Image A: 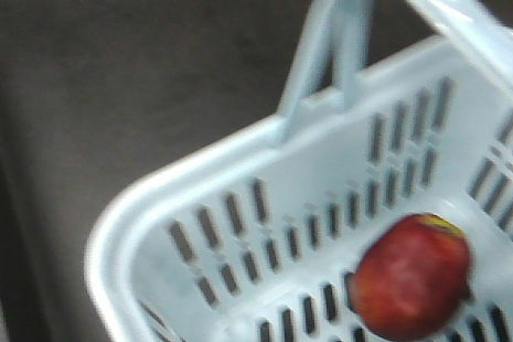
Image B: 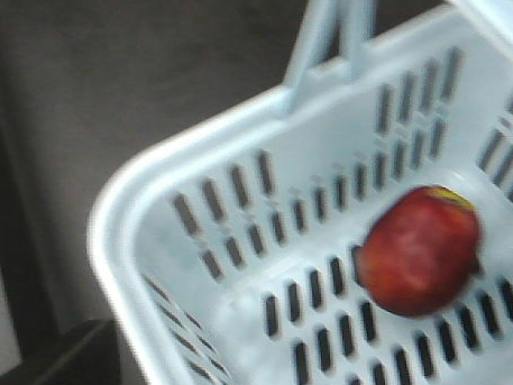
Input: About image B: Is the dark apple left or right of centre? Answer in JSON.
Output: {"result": "right"}
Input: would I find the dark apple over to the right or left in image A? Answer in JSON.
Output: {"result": "right"}
